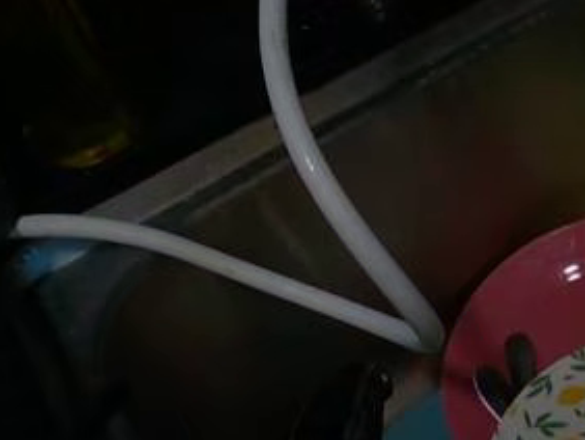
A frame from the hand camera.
The distance from the camera to the point at (3, 387) is 337 millimeters.
Of the point at (3, 416) and the point at (428, 44), the shallower in depth is the point at (3, 416).
In the depth comparison of the point at (100, 407) and the point at (316, 5), the closer one is the point at (100, 407).
The real-world distance between the point at (407, 430) and the point at (100, 407) is approximately 253 millimeters.
The range from the camera to the point at (565, 148) is 547 millimeters.
